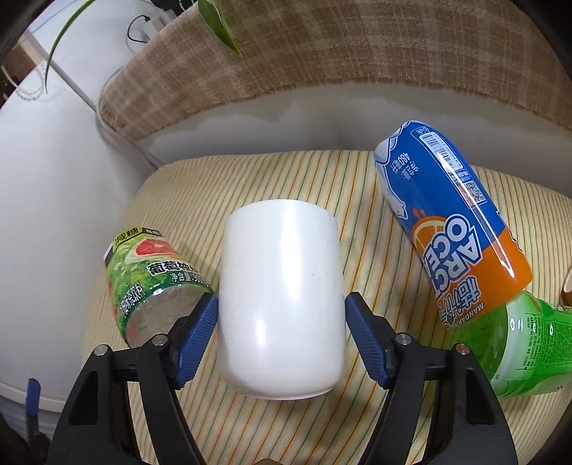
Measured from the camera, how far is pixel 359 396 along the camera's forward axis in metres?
0.111

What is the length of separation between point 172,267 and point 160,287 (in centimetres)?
2.2

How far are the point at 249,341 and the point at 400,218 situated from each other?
4.44 inches

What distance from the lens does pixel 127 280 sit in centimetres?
12.2

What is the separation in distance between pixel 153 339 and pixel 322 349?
7.1 centimetres

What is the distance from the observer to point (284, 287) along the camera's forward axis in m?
0.095

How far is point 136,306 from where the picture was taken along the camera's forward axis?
11.2cm

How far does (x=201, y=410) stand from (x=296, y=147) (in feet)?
1.019

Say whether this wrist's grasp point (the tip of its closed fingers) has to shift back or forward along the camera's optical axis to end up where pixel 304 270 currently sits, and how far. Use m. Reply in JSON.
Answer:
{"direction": "back", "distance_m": 0.030}

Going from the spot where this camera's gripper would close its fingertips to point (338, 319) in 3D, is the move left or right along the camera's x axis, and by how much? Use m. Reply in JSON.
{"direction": "right", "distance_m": 0.026}

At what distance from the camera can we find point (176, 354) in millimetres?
65

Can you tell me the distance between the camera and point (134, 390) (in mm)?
170

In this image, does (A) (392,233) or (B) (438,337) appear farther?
(A) (392,233)

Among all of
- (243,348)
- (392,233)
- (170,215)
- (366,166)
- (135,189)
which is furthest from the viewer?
(135,189)

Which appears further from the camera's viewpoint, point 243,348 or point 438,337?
point 438,337

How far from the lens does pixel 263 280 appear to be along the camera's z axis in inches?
3.81

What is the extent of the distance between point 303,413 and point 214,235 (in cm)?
18.1

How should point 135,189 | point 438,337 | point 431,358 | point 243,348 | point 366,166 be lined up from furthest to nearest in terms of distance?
point 135,189 → point 366,166 → point 438,337 → point 243,348 → point 431,358

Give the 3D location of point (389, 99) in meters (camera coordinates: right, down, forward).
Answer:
(0.101, -0.130, 0.159)

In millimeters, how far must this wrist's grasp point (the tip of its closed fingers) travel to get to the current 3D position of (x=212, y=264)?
101

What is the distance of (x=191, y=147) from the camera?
329 millimetres

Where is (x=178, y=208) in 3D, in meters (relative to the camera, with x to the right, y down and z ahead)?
(-0.135, -0.039, 0.265)

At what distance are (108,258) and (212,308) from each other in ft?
0.439

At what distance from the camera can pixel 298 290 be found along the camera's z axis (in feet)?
0.310

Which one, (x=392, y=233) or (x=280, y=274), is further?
(x=392, y=233)

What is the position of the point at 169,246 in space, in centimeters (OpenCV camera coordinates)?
(-9.9, 0.8, 17.5)

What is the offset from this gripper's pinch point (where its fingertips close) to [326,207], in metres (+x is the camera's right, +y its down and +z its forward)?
(0.037, -0.062, 0.054)
